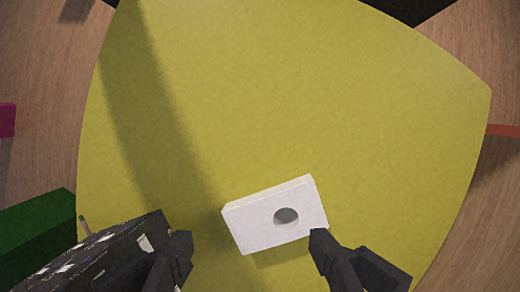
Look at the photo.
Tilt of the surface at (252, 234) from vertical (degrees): 90°
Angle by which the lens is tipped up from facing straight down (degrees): 8°
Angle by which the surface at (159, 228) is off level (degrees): 90°
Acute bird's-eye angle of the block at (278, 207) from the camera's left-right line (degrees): 22°
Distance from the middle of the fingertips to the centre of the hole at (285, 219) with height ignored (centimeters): 3 centimetres
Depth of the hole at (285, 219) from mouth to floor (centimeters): 2 centimetres
